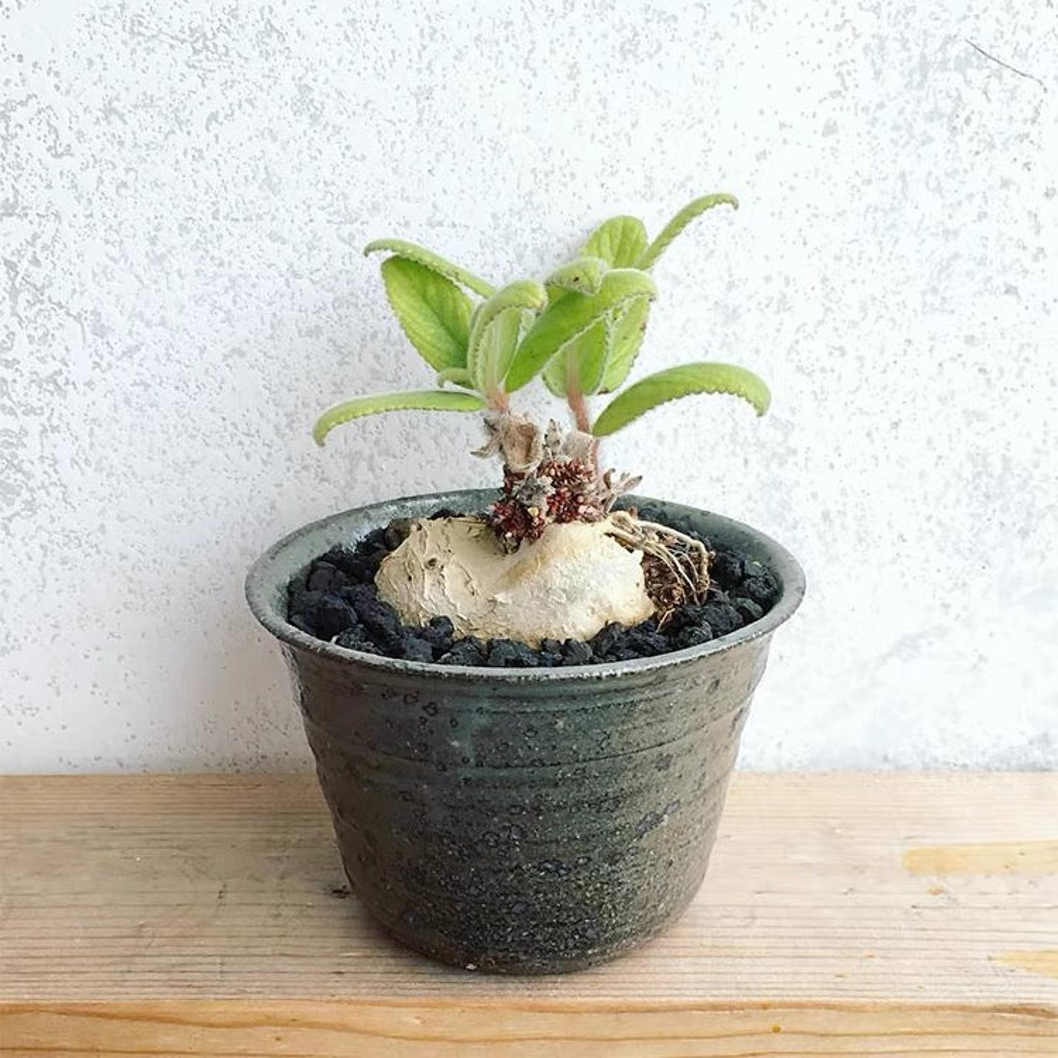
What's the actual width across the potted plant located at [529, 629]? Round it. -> 11 centimeters.
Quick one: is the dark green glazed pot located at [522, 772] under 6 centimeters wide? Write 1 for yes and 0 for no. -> 0
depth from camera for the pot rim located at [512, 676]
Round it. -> 35 centimeters.
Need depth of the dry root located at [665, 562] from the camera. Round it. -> 41 centimeters.
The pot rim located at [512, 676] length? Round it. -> 11 centimeters.
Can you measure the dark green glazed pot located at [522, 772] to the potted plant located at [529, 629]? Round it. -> 4 centimeters.
